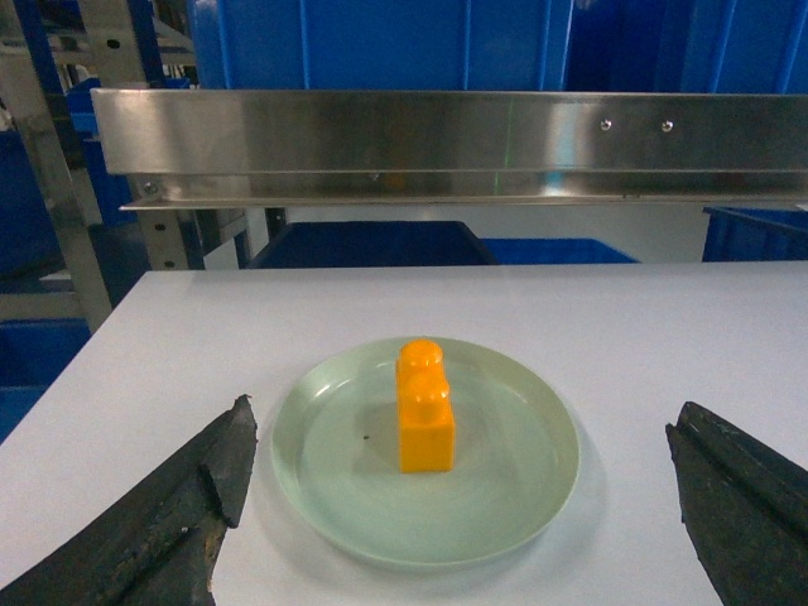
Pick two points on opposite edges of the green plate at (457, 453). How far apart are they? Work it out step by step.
True size ~ 17.7 cm
Endpoints: (272, 453), (578, 453)
Size in the image = 578 - 272 = 306 px
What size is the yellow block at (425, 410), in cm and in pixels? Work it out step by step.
True size ~ 7.7 cm
Endpoints: (423, 338), (428, 471)
Size in the image = sqrt((428 - 423)**2 + (471 - 338)**2) = 133 px
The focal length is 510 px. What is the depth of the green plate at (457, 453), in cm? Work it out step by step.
Depth = focal length * true size / size in the image = 510 * 17.7 / 306 = 29.5 cm
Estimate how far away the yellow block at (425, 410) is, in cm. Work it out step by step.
Depth = focal length * true size / size in the image = 510 * 7.7 / 133 = 29.5 cm
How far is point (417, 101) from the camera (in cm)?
42.7
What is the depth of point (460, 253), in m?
0.850
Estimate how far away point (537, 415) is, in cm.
33.0
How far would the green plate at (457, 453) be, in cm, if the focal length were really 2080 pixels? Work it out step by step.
Depth = focal length * true size / size in the image = 2080 * 17.7 / 306 = 120.3 cm
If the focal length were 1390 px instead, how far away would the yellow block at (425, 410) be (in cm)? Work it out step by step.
Depth = focal length * true size / size in the image = 1390 * 7.7 / 133 = 80.5 cm
